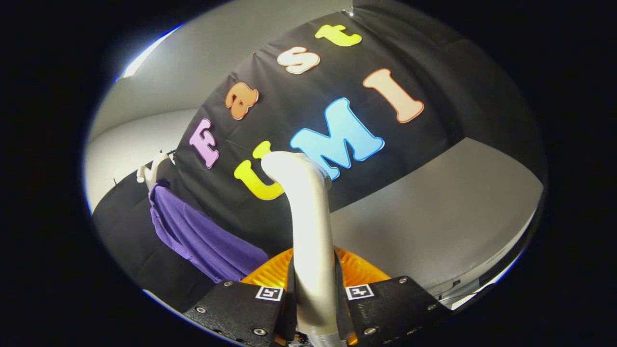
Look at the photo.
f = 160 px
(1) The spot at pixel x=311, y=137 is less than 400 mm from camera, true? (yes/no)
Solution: no
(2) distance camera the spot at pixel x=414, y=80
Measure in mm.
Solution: 458
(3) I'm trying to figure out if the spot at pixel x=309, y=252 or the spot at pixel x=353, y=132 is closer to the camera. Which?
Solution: spot at pixel x=309, y=252
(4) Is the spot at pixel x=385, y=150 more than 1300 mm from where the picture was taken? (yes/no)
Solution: no
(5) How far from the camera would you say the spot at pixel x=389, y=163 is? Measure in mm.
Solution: 642
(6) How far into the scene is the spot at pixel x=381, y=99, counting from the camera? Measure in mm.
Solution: 554
